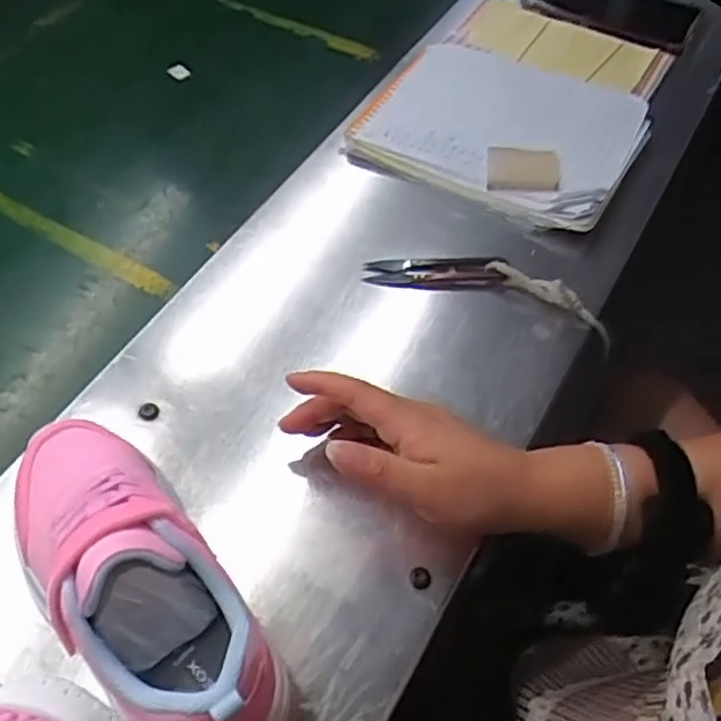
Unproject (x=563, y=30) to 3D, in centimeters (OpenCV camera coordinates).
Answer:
(19.3, -31.4, 69.7)

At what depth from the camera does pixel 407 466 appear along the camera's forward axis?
0.373 meters

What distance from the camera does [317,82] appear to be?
0.756 meters

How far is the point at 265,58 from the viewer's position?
0.755 meters

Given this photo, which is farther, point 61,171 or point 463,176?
point 61,171

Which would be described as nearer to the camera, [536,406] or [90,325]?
[536,406]

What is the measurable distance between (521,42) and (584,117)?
136 mm

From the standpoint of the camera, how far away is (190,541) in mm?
328

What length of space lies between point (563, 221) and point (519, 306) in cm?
8.2

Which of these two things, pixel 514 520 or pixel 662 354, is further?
pixel 662 354

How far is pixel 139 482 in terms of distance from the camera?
1.189ft

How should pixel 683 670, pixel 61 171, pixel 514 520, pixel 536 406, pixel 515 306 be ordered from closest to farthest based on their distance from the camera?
pixel 683 670, pixel 514 520, pixel 536 406, pixel 515 306, pixel 61 171

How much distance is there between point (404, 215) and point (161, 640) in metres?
0.357

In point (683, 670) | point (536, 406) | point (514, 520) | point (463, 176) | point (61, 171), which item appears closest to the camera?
point (683, 670)

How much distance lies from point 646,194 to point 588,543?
12.28 inches

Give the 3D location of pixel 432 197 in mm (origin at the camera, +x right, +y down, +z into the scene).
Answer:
(56, -127, 570)

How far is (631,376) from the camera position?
2.208 feet

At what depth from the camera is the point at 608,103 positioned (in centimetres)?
61.9

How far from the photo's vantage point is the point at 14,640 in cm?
38.2

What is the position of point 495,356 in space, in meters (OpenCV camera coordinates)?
(0.091, -0.003, 0.494)

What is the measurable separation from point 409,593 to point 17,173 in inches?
18.97

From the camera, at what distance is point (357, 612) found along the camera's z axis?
0.395 m

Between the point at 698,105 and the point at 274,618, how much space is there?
0.559 meters
